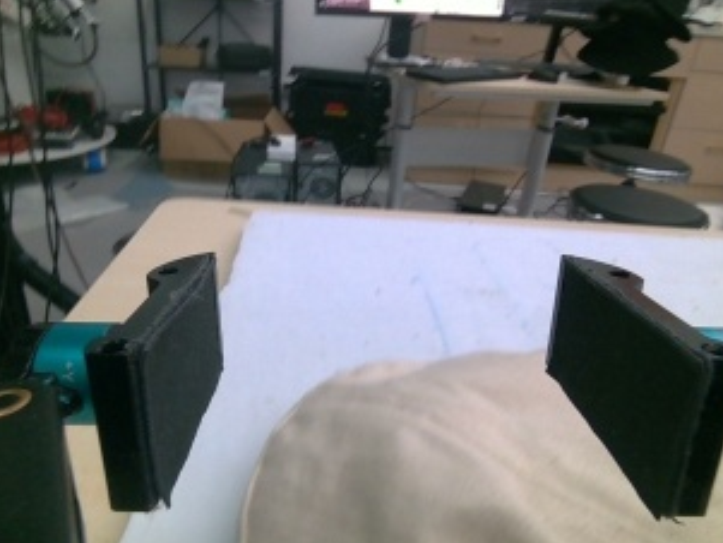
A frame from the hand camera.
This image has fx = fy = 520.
In this picture, how far from the camera is the point @ (476, 455)? Answer: The camera is 0.15 m from the point @ (476, 455).
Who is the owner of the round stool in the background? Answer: The photo cannot tell.
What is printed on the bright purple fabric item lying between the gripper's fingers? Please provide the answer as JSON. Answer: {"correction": "The fabric item is beige, not purple, and no print is visible on it."}
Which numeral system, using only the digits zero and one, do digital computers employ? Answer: The binary system.
What's the as-the-crow-flies distance from the point @ (476, 455) to the spot at pixel (111, 145)? Answer: About 3.05 m apart.
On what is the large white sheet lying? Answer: On a light wooden tabletop.
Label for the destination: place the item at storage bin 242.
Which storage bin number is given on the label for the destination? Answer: 242
